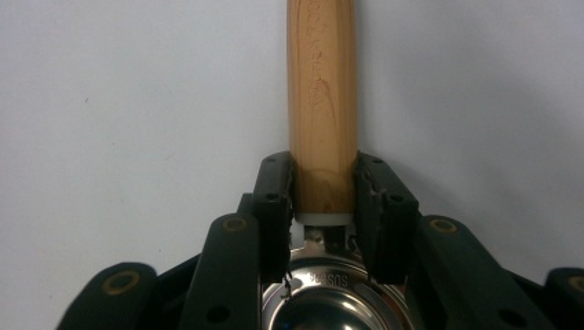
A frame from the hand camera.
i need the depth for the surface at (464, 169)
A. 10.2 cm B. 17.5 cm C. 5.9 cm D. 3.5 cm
A
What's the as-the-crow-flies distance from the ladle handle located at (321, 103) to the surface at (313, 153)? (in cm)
1.5 cm
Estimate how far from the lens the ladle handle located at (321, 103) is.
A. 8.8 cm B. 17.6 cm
A
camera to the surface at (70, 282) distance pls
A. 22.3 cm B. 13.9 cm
B
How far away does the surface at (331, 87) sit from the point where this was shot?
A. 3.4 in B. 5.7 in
A
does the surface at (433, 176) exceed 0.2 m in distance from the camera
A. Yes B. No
B
